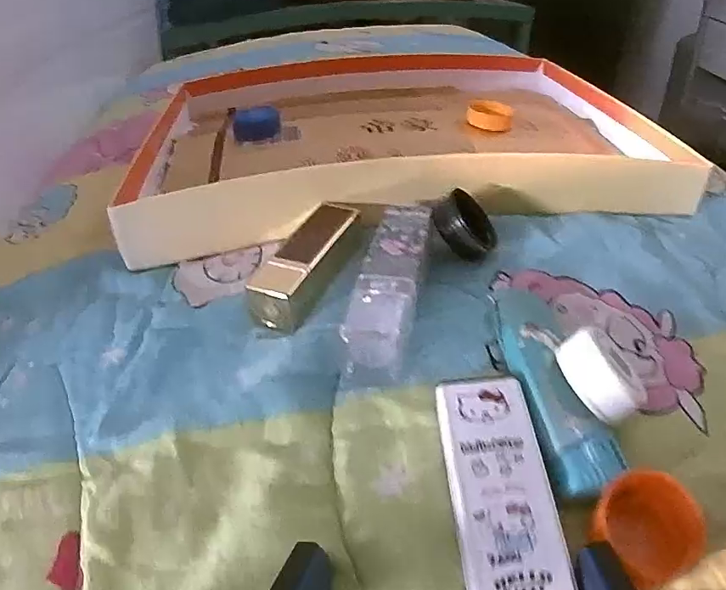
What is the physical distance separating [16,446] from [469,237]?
18.4 centimetres

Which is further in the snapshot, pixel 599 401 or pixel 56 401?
pixel 56 401

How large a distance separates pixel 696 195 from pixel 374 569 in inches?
10.07

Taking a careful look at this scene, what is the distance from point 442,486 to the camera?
0.425 feet

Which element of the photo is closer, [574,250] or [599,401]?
[599,401]

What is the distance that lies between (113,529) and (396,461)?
84mm

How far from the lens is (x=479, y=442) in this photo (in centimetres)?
12.8

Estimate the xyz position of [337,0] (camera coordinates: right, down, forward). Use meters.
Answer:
(-0.085, -0.675, 1.051)

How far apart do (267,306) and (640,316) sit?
13.9 centimetres

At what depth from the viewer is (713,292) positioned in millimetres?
195

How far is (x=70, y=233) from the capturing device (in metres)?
0.26

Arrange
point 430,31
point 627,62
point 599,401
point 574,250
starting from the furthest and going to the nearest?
1. point 627,62
2. point 430,31
3. point 574,250
4. point 599,401

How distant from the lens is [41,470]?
5.51 inches

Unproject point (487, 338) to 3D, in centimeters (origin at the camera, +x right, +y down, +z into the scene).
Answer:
(4.2, 1.4, 17.3)

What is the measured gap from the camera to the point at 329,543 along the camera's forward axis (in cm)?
11.9

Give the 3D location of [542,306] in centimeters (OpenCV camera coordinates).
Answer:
(6.2, 0.3, 17.4)

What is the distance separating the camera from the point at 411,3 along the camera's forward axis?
101.5cm

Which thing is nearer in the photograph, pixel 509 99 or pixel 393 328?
pixel 393 328

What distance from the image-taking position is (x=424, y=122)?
325 mm

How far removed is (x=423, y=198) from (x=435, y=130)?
0.11 metres

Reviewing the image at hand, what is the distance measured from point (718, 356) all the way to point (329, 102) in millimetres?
325

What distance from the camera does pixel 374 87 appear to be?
0.41 meters

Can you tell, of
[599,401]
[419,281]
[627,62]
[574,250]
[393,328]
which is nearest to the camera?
[599,401]
